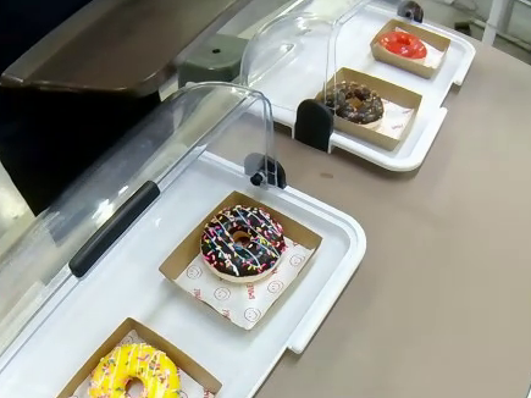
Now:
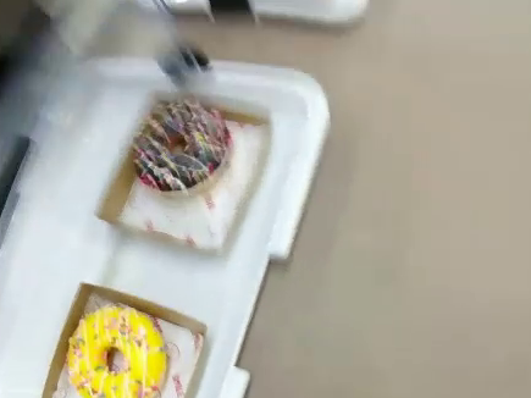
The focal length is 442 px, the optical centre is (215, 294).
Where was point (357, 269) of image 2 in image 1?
[350, 381]
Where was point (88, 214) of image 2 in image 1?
[153, 266]
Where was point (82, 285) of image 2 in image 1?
[129, 319]
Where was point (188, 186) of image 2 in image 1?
[241, 275]
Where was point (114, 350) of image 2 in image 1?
[135, 381]
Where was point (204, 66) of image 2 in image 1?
[282, 189]
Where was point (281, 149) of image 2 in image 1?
[320, 271]
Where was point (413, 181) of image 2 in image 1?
[413, 326]
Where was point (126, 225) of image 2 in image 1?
[178, 286]
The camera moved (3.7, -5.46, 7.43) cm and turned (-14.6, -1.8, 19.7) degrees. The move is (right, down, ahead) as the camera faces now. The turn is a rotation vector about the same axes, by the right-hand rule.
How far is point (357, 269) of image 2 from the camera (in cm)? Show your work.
Match in image 1: (350, 381)
Lens distortion: too large to triangulate
Estimated depth ≈ 36.7 cm
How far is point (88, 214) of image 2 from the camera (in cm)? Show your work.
Match in image 1: (153, 266)
Lens distortion: small
Corrected for the turn = (153, 266) rotated by (14.6, 1.8, -19.7) degrees = (139, 173)
Disparity in x = 139 - 88 = 51 px
Pixels from centre = 139 - 215 = -76 px
Depth = (focal length * move right - pixels from centre * move ahead) / disparity = (442 * 3.7 - (-76) * 7.43) / 51 = (1635.4 - (-564.68)) / 51 = 2200.08 / 51 = 43.1 cm
